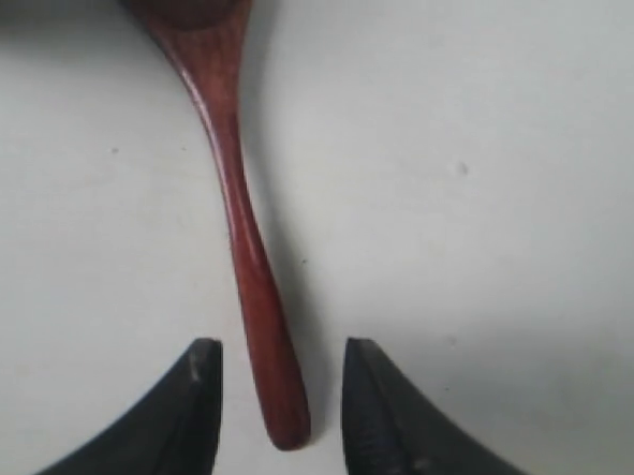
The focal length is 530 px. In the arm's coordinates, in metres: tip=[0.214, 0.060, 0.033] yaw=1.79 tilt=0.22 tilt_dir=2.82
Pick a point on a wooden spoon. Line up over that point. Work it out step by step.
Wooden spoon: at (198, 32)
Going straight down, the gripper lands at: (270, 320)
Gap right in the picture ≈ -0.021 m
Gap up in the picture ≈ 0.081 m
Picture right, in the arm's axes = (cos(yaw), sin(yaw)) = (cos(1.79), sin(1.79)) = (-0.217, 0.976)
Picture up, in the arm's axes = (-sin(yaw), cos(yaw)) = (-0.976, -0.217)
Move = gap right × picture right + gap up × picture up = -0.021 × (-0.217, 0.976) + 0.081 × (-0.976, -0.217) = (-0.074, -0.038) m
Goal = tip + move = (0.214, 0.060) + (-0.074, -0.038) = (0.140, 0.022) m
Length of the move = √((-0.074)² + (-0.038)²) = 0.083 m
Lined up before the move (within 0.02 m)? 0.083 ≥ 0.02, so no
